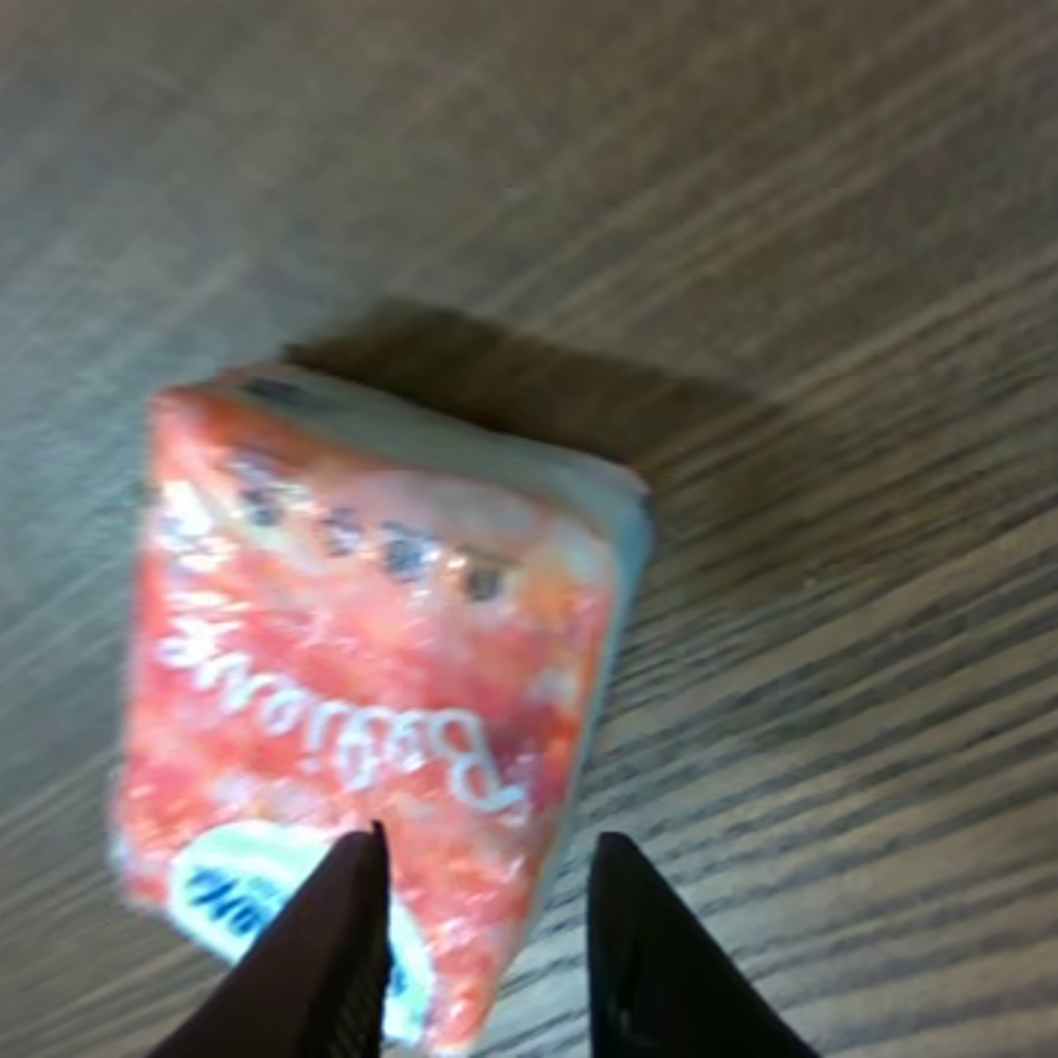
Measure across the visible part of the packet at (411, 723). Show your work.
Actual size ≈ 5.3 cm
Endpoints: (133, 640), (575, 773)
Apparent size = √((575 - 133)² + (773 - 640)²) = 462 px
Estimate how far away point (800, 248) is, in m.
0.102
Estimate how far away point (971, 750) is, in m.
0.111
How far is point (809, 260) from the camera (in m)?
0.102
